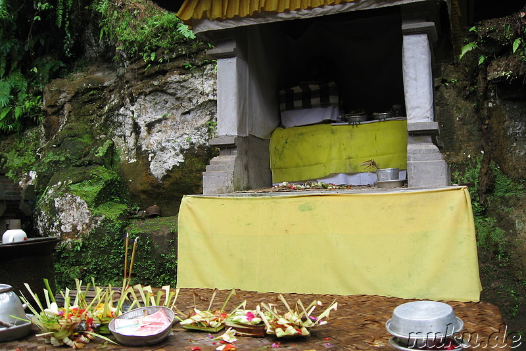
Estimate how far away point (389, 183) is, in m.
5.559
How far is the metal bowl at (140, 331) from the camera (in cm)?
251.2
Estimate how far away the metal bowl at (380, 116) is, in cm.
698.4
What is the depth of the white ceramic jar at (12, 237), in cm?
373.2
